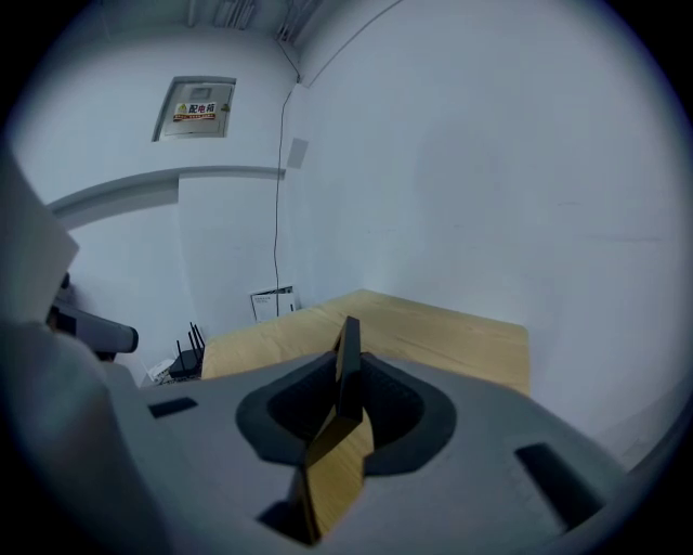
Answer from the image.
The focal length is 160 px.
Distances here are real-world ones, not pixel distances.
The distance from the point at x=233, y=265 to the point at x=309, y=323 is 0.724 m.
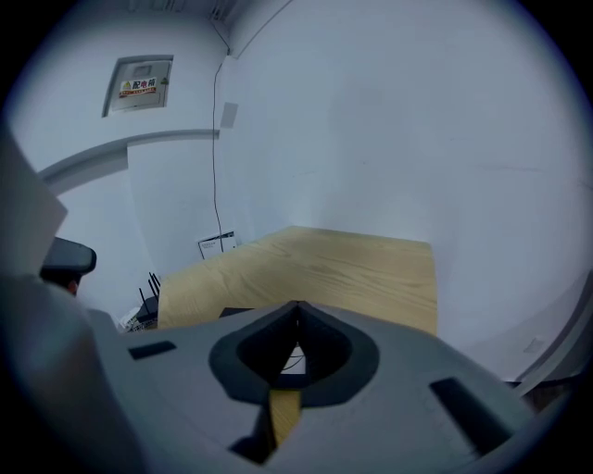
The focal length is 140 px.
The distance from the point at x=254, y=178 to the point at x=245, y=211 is 0.298 m.
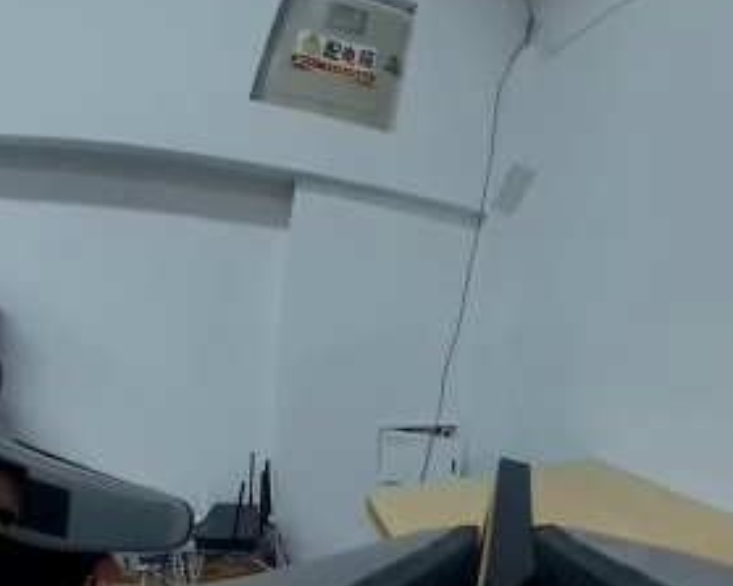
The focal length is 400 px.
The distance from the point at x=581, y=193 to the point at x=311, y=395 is 1.034 m.
